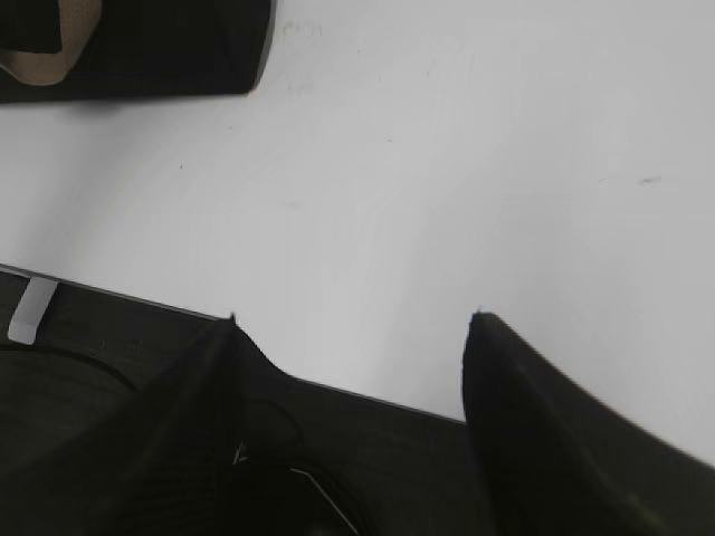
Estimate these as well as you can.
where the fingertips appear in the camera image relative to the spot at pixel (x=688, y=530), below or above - above
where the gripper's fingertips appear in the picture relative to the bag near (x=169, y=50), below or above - below
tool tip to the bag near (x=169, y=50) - 32.4 centimeters
